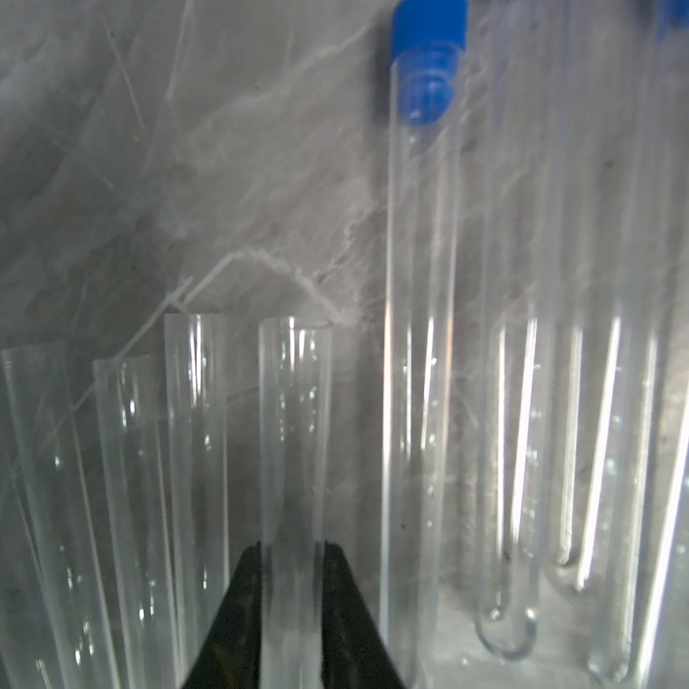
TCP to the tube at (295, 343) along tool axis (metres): 0.030
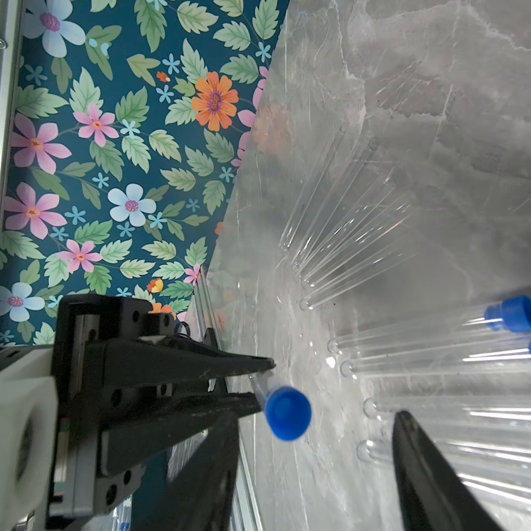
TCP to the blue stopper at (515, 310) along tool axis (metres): 0.057
